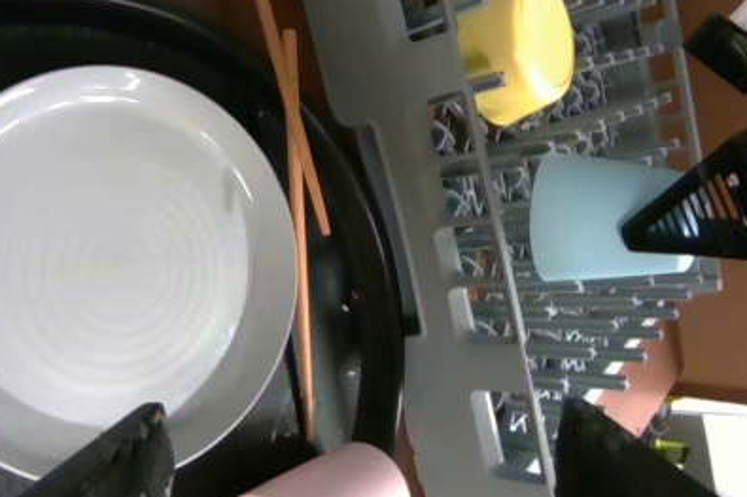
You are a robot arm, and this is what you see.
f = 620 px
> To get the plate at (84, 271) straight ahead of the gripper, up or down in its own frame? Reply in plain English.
It's down.
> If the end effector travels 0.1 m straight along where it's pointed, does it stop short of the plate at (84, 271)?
yes
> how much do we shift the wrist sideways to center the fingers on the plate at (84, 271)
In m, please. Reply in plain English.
Should be 0.130 m left.
